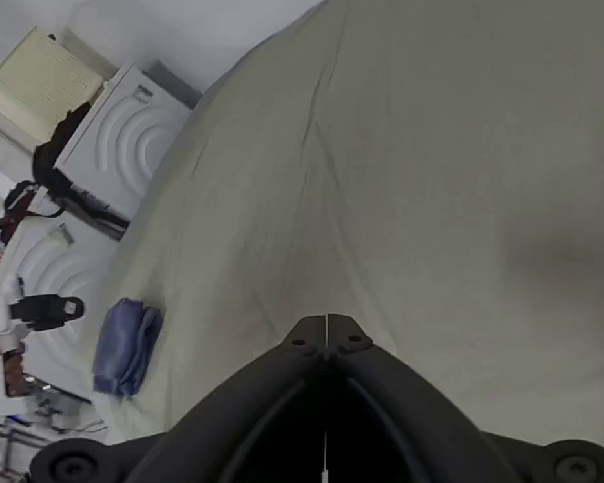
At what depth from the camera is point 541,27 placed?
26.7 cm

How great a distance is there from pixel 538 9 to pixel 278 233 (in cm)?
40.4

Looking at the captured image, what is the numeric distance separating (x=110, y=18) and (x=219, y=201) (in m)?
1.262

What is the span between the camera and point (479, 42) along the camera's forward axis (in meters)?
0.329

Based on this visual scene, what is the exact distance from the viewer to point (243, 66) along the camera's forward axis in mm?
1080

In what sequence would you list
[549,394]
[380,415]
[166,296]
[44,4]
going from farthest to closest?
1. [44,4]
2. [166,296]
3. [549,394]
4. [380,415]

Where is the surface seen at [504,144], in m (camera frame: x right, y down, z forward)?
(0.169, -0.075, 0.266)

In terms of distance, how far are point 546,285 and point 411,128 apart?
0.223 meters

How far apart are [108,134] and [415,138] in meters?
1.258

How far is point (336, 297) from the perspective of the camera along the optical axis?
13.51 inches

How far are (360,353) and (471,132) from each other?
10.91 inches

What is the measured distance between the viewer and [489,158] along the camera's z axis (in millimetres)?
273

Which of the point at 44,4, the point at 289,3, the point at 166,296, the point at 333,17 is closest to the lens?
the point at 166,296

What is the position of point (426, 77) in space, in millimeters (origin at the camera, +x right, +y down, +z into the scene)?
(144, -185, 375)

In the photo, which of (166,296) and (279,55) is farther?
(279,55)

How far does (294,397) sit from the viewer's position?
0.274ft

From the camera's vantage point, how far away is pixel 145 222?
0.997 metres

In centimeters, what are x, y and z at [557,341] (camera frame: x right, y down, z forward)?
(15.2, 6.9, 18.6)

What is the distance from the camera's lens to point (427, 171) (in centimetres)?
32.1

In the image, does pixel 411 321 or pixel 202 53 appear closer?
pixel 411 321

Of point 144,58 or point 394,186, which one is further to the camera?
point 144,58

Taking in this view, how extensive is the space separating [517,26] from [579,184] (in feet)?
0.681

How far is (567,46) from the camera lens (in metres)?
0.239
